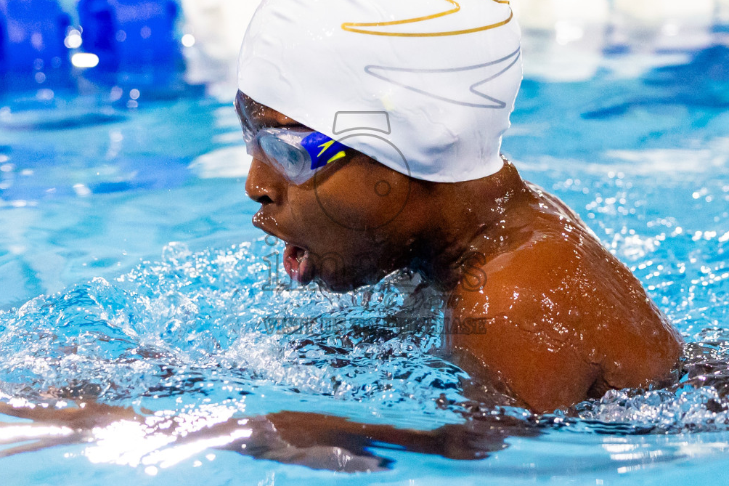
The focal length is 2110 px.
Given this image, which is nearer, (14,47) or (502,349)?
(502,349)

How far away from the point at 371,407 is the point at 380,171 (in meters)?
0.49

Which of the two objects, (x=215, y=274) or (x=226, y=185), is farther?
(x=226, y=185)

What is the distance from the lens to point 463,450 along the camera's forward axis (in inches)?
156

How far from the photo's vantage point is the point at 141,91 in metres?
10.7

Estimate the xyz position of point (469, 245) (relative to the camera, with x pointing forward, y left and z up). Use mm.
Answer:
(4304, -214, -4)

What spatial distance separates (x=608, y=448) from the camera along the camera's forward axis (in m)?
3.93

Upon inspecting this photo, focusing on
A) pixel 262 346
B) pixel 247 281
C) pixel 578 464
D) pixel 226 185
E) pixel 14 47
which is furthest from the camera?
pixel 14 47

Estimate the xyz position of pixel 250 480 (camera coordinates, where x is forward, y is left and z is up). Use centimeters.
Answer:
(385, 21, -43)

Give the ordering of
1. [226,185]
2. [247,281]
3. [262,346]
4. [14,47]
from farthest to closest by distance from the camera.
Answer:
[14,47] → [226,185] → [247,281] → [262,346]

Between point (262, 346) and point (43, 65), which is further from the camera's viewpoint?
point (43, 65)

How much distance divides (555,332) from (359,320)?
1.28m

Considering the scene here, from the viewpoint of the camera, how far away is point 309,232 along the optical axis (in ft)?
13.9

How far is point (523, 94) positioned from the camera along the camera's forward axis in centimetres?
1045

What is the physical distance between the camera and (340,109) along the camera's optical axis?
402 centimetres

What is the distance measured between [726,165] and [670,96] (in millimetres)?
2053

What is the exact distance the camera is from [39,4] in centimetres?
1174

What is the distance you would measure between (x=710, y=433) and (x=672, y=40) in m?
8.56

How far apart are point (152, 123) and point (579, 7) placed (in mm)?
4452

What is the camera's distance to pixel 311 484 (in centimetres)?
383

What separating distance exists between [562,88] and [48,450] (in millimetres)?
6899

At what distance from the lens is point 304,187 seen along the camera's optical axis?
163 inches

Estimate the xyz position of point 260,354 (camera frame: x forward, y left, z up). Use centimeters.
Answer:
(477, 24, -25)
